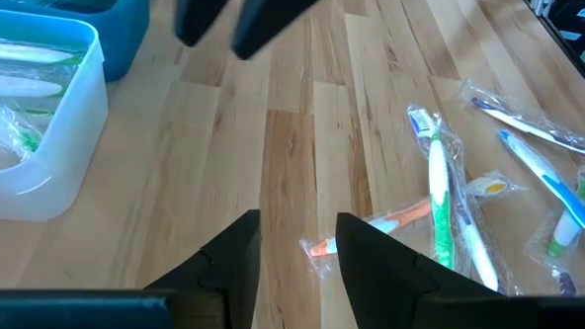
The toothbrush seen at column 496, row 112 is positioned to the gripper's right.
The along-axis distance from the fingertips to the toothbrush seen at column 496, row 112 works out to 24.9 cm.
